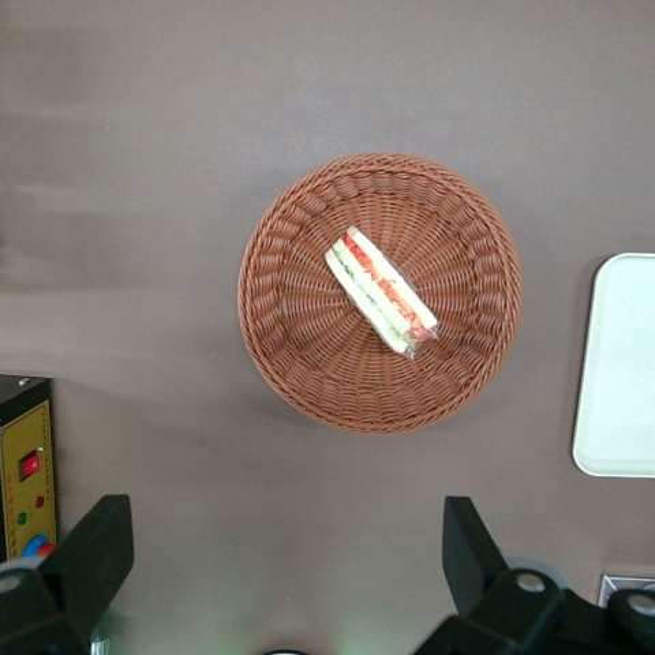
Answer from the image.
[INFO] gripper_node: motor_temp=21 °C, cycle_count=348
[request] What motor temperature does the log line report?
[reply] The log line reports a motor temperature of 21 °C.
[request] Work out how much the end effector should move sideways and vertically to point at the sandwich at (382,292). Use centimetres. Answer in JSON. Positive means right and up.
[reply] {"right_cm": 6.3, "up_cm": 3.4}
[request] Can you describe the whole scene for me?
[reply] A round woven basket holding a wrapped sandwich sits on a plain grey-brown surface. Part of a white tray shows on the right, and a yellow and black box with a red switch is on the left. Black gripper fingers reach in from the bottom corners.
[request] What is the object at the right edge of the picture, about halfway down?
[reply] A white rectangular tray, partly cut off.
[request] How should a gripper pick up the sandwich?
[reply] Grip it gently across its narrow width so the soft bread isn't crushed.
